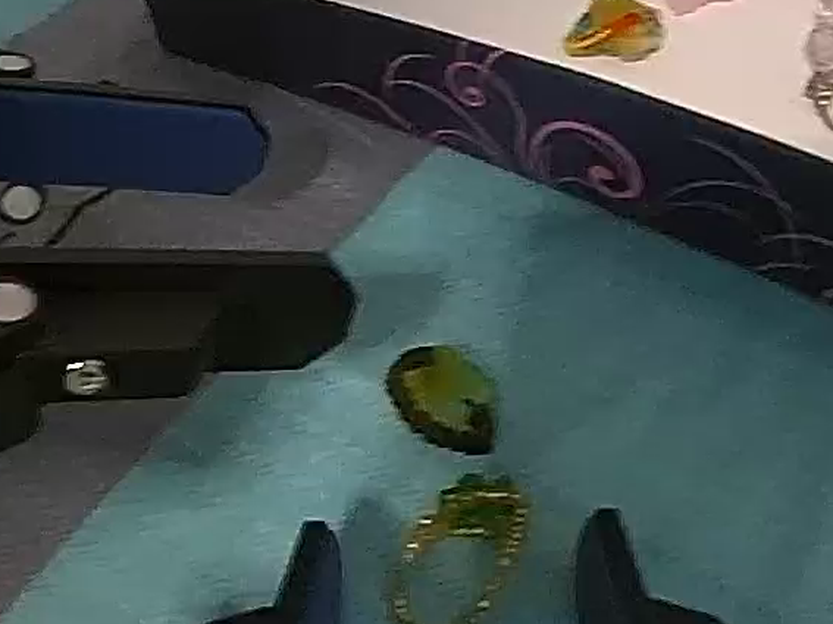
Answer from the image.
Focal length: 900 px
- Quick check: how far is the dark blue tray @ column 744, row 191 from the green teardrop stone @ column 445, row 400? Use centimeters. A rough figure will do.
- Approximately 6cm
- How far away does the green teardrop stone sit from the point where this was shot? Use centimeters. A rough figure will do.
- Approximately 14cm
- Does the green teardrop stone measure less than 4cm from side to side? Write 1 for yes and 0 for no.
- 1
